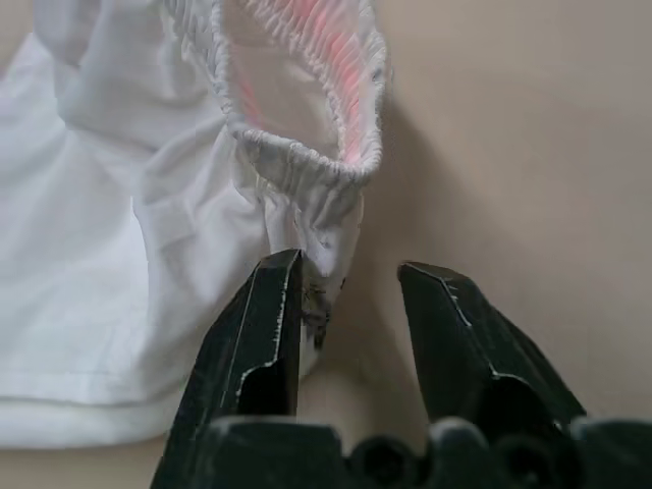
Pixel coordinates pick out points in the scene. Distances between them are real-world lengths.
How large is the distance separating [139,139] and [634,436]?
188 millimetres

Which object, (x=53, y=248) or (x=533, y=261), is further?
(x=53, y=248)

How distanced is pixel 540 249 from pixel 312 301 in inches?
2.68

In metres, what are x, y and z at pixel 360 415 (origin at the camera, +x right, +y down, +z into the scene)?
(0.010, 0.044, 0.102)

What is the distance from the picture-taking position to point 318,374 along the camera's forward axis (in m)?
0.109

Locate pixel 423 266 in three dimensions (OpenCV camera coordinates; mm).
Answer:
(23, 5, 91)

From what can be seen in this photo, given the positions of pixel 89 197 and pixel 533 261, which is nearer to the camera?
pixel 533 261

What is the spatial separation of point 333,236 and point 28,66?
259 mm

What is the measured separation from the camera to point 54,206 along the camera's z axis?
0.185 m

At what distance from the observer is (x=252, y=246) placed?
0.391 feet

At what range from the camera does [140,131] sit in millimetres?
177

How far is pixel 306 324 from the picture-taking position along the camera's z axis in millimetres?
101

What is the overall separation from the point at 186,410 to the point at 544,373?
55 mm

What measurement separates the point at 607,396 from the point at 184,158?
0.513 ft

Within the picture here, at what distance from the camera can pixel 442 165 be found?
0.134 metres

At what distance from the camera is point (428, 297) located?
8.2cm

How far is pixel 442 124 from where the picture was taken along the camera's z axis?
0.141m

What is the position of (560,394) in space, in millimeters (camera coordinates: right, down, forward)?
(37, 23, 60)

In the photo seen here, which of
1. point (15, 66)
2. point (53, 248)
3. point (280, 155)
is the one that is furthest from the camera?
point (15, 66)

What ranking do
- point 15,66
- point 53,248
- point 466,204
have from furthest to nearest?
point 15,66 → point 53,248 → point 466,204

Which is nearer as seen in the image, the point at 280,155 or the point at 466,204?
the point at 280,155

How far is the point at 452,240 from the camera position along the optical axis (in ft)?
0.397

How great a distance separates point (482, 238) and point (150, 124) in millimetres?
144
